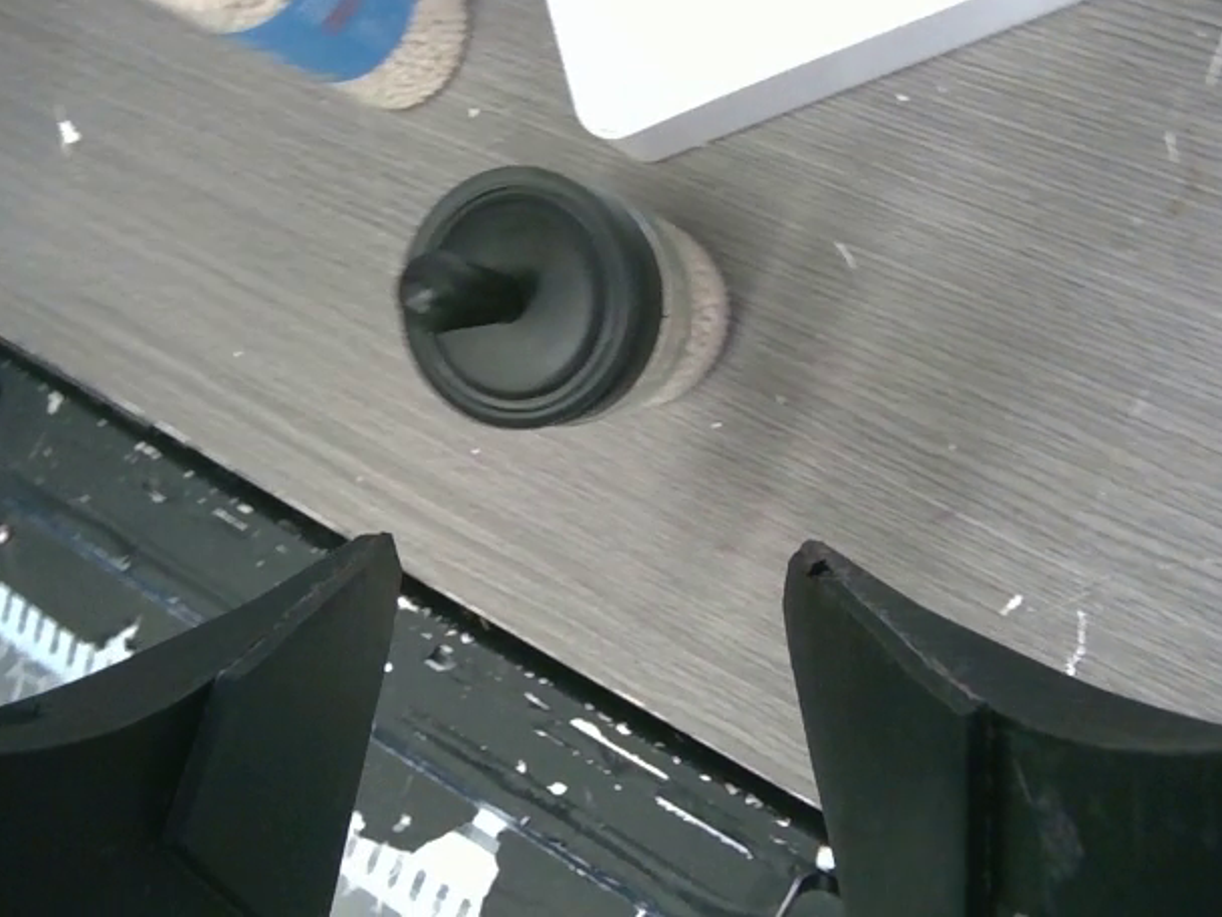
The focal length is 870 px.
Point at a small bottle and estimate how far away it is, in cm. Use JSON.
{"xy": [352, 13], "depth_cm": 25.6}
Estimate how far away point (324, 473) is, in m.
0.354
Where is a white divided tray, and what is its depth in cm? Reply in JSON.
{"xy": [708, 37], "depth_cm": 24.8}
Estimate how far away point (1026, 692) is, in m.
0.078
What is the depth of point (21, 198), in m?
0.390
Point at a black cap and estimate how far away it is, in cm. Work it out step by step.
Location: (531, 288)
Endpoints: (411, 243), (646, 361)
Apparent size = √((646 − 411)² + (361 − 243)²) = 263 px
Physical size ≈ 6.3 cm
Distance = focal length × physical size ÷ apparent size = 870 × 6.3 ÷ 263 = 20.8 cm
